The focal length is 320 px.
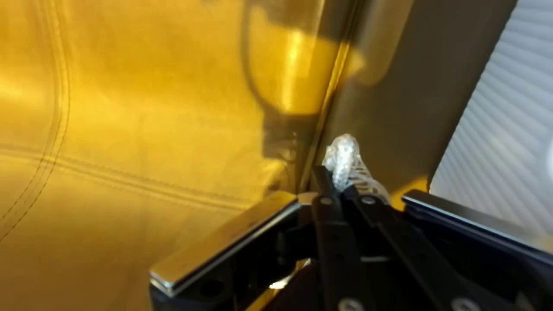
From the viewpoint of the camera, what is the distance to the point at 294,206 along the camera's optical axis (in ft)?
0.40

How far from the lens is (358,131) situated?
0.22m

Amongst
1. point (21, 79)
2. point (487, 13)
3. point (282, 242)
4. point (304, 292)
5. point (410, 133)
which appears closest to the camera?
point (304, 292)

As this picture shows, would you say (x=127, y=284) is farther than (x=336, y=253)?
Yes

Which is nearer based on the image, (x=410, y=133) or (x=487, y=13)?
(x=487, y=13)

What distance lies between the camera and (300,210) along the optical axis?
0.400 ft

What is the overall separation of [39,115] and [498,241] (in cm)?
31.2

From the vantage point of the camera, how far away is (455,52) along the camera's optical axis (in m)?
0.19

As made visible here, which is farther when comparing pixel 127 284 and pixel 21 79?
pixel 21 79

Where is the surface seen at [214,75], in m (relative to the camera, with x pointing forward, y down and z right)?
(0.222, -0.056, -0.043)

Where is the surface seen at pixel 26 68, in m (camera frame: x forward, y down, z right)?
(0.247, -0.068, -0.194)

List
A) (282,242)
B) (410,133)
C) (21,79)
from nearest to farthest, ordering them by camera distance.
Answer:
(282,242), (410,133), (21,79)

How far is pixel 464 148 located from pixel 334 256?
5.61 inches

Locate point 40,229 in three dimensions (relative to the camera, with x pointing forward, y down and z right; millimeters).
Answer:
(224, 52, -166)

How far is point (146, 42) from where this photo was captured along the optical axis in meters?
0.22

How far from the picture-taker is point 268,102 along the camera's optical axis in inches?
8.74

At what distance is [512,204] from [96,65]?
27.1 cm

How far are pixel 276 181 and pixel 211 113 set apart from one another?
2.74 inches

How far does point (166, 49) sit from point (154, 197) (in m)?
0.11

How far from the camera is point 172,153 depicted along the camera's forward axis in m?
0.24

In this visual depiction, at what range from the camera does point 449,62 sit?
19.4cm

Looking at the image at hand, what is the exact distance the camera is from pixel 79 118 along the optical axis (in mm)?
254

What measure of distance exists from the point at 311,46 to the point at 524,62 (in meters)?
0.11
